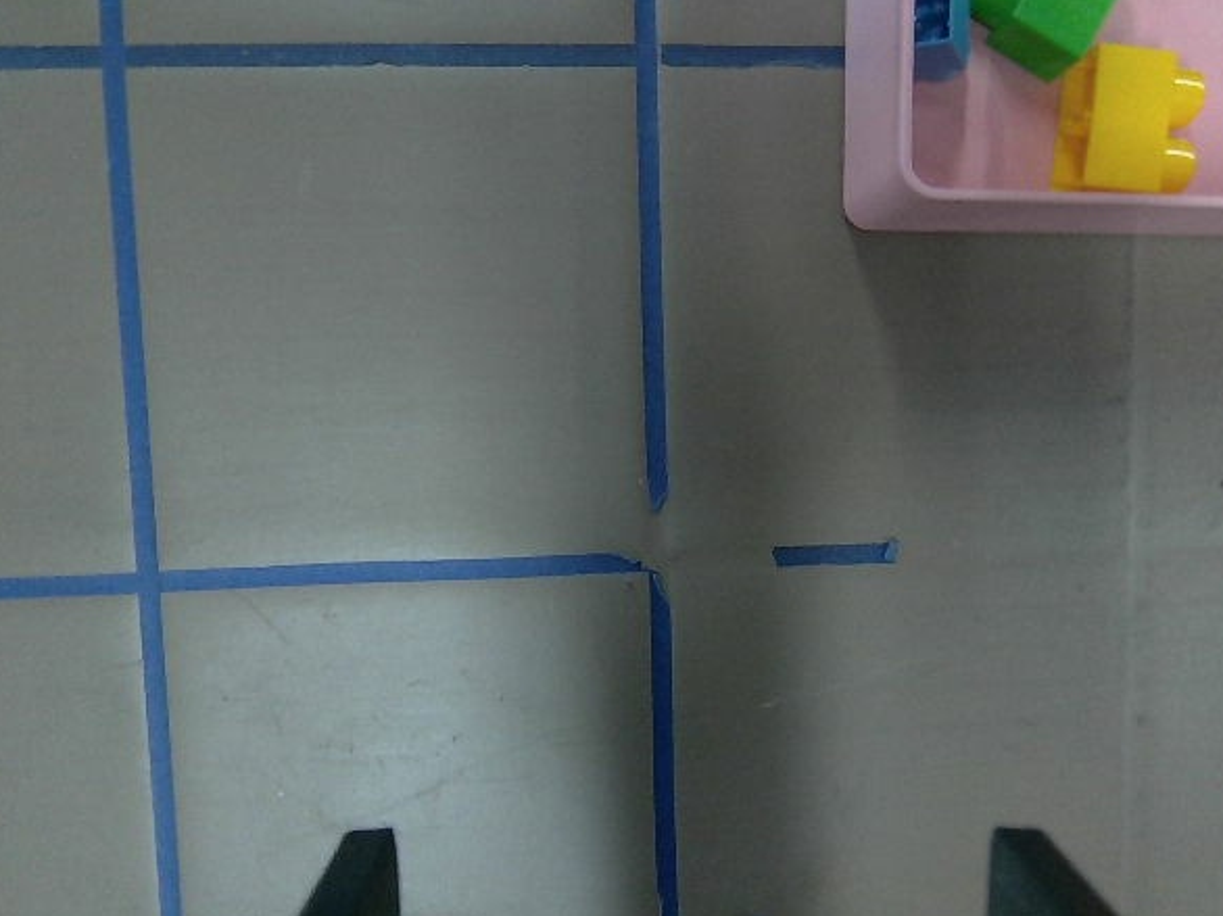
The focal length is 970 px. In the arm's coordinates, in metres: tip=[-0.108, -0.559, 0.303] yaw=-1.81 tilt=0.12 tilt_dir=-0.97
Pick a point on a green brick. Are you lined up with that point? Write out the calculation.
Green brick: at (1044, 32)
Going straight down, the gripper lands at: (605, 601)
Error right in the picture ≈ 0.198 m
Error up in the picture ≈ 0.255 m
Picture right, in the arm's axes = (cos(yaw), sin(yaw)) = (cos(-1.81), sin(-1.81)) = (-0.237, -0.972)
Picture up, in the arm's axes = (-sin(yaw), cos(yaw)) = (0.972, -0.237)
Move = error right × picture right + error up × picture up = 0.198 × (-0.237, -0.972) + 0.255 × (0.972, -0.237) = (0.201, -0.253) m
New position = tip + move = (-0.108, -0.559) + (0.201, -0.253) = (0.093, -0.812) m
Distance to move = √(0.201² + (-0.253)²) = 0.323 m
Lined up (within 0.02 m)? 0.323 ≥ 0.02, so no
